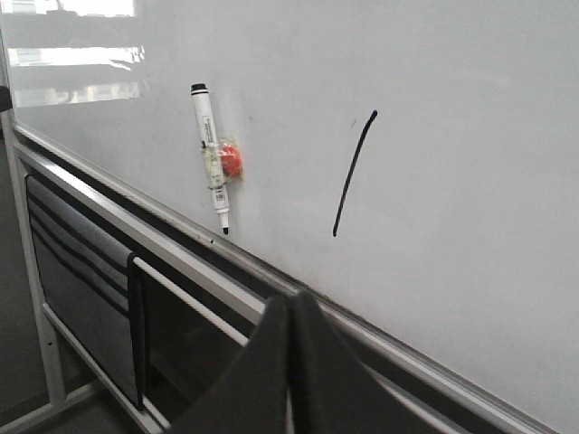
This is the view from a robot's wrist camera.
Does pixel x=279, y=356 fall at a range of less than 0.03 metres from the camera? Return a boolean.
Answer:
false
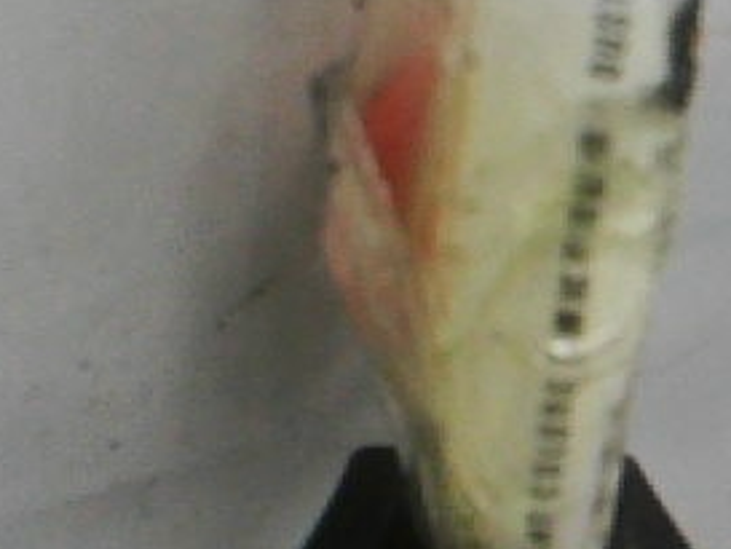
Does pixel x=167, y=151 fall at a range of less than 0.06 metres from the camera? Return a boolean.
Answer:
false
